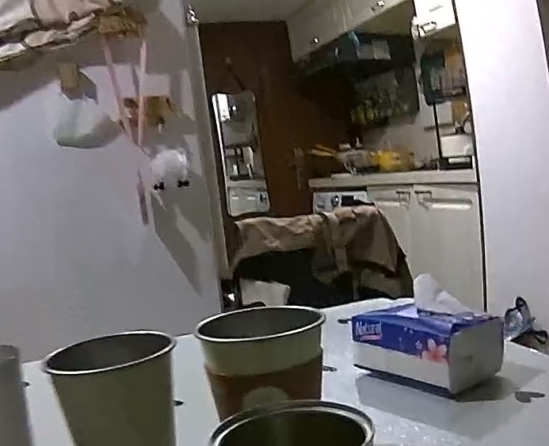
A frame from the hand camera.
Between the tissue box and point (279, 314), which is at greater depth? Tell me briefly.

Farther: the tissue box

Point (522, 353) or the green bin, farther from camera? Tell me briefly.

I don't see a green bin.

